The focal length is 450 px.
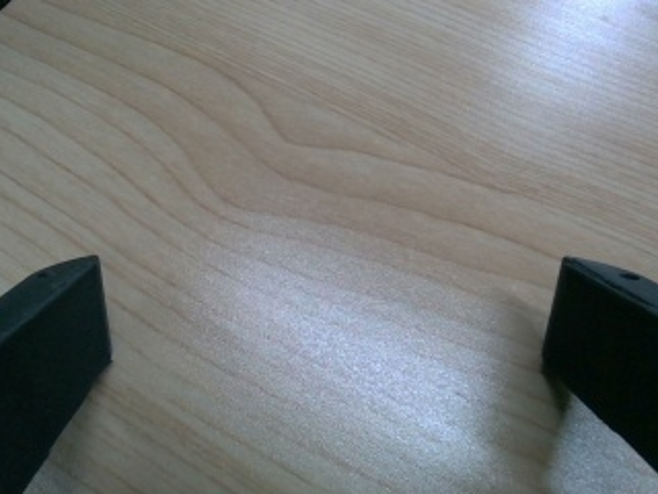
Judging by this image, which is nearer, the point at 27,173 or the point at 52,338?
the point at 52,338

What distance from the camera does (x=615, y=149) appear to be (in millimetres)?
128

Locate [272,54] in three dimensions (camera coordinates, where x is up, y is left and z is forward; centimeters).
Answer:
(5.9, 1.7, 13.5)

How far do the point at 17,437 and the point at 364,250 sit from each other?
7.7 centimetres

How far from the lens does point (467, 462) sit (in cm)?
9.0

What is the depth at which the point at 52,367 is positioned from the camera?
0.064 meters

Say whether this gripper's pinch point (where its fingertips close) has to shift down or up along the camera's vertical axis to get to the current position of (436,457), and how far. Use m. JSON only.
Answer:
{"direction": "down", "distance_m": 0.035}

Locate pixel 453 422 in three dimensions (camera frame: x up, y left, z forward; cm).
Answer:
(-3.6, -2.5, 9.3)

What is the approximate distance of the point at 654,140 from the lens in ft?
0.427

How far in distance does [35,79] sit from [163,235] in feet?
0.227

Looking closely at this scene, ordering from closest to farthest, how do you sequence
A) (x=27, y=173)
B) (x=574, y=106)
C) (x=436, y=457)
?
(x=436, y=457) → (x=27, y=173) → (x=574, y=106)

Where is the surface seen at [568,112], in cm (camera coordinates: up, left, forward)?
(3.8, -6.7, 13.3)

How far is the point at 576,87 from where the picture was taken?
0.137m

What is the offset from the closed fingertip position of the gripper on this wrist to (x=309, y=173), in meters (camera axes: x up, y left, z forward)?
(0.025, 0.003, 0.004)

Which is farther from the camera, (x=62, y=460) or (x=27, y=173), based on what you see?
(x=27, y=173)

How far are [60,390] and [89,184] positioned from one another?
0.062 meters

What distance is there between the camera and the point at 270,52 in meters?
0.136

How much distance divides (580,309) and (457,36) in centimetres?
10.0

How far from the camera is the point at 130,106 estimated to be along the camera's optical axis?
122 mm

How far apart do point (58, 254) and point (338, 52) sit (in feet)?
0.322

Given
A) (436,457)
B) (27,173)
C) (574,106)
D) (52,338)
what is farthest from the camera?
(574,106)

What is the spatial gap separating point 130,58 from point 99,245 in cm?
6.4

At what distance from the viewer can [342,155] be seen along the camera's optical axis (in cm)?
12.1

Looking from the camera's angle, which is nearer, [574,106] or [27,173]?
[27,173]

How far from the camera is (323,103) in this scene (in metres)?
0.128

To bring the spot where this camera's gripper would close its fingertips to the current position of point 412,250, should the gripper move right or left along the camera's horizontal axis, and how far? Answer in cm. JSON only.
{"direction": "right", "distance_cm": 2.2}

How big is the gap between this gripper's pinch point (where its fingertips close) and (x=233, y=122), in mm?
49
